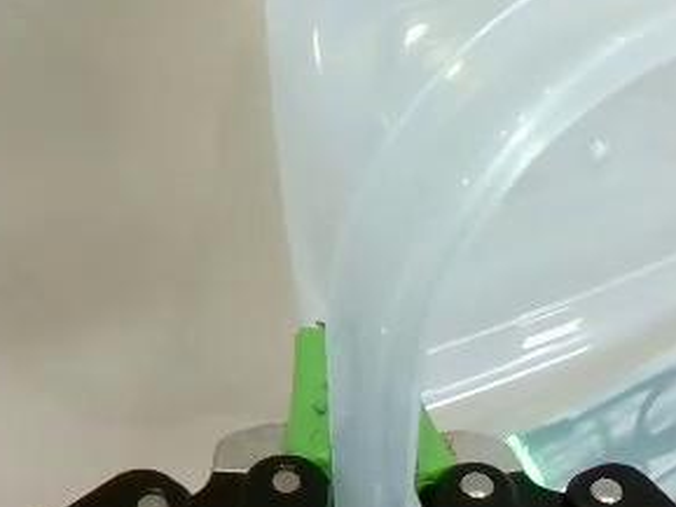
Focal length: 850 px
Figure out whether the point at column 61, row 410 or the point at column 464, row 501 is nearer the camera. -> I'd say the point at column 464, row 501.
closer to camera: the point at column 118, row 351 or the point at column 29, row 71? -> The point at column 29, row 71 is the nearer one.
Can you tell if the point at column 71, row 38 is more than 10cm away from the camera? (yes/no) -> yes
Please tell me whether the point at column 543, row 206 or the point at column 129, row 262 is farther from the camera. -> The farther one is the point at column 543, row 206.
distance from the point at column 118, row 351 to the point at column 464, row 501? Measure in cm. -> About 13cm.
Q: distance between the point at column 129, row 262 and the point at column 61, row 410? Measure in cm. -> That's roughly 5cm.
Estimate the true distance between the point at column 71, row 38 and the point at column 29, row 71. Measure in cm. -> It's about 1cm.
